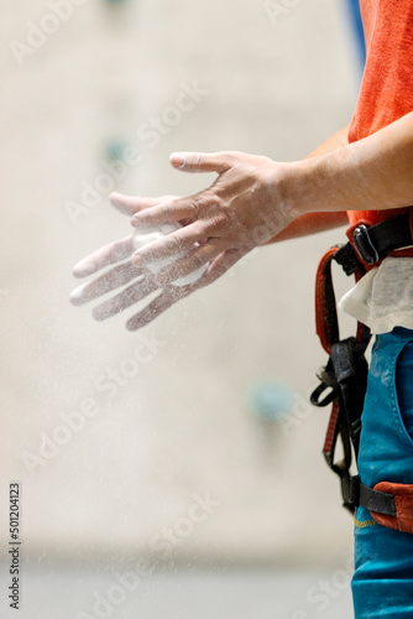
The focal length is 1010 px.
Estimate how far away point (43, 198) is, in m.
1.642
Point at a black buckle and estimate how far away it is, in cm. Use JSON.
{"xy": [365, 245], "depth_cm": 129.3}
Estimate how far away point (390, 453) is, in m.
1.242
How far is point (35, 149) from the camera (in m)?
1.671
